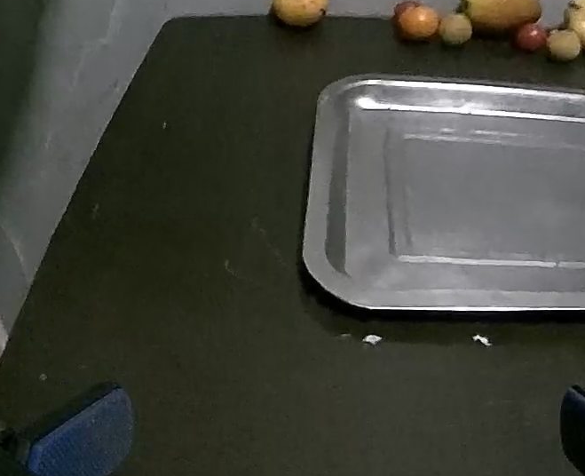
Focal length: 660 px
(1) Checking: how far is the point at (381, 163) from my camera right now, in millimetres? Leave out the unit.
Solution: 396
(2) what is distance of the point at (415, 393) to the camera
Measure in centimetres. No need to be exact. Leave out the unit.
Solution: 28
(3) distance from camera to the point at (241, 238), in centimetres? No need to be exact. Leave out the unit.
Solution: 35
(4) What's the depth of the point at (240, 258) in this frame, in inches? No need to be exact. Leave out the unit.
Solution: 13
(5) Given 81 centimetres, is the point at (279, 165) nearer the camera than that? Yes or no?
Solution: yes
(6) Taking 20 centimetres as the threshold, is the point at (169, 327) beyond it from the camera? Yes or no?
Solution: yes
